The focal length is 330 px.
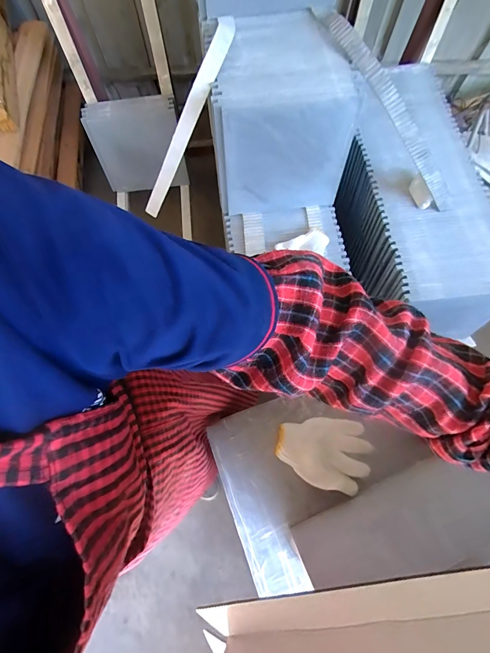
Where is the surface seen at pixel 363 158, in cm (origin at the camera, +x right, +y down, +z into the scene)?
(34.9, -49.9, 97.7)

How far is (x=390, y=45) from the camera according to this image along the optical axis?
1.309 metres

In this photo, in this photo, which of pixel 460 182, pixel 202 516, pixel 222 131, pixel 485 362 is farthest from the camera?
pixel 202 516

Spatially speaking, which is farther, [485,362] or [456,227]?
[456,227]

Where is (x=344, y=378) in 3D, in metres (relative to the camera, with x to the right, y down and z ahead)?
(0.073, 0.038, 0.251)

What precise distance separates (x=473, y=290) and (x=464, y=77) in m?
1.192

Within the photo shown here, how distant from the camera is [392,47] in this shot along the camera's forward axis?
4.292 ft

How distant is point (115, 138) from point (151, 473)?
4.070ft

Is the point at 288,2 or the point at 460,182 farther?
the point at 460,182

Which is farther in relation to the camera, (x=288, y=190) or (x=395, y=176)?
(x=395, y=176)

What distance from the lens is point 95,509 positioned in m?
0.202

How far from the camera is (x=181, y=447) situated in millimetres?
469

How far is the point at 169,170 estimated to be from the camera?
0.848m

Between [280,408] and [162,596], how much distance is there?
89.5 cm

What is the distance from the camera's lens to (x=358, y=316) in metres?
0.224

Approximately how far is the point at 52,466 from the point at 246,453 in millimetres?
494

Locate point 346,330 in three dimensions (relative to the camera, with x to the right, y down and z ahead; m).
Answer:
(0.067, 0.002, 0.224)

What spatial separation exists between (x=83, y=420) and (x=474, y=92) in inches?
78.80

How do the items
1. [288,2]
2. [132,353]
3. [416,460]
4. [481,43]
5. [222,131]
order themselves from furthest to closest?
1. [481,43]
2. [288,2]
3. [222,131]
4. [416,460]
5. [132,353]

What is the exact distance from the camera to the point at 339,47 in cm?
70.3

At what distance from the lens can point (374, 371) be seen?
22.8cm

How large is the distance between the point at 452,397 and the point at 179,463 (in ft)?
1.159

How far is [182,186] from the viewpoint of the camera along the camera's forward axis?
131.2 cm
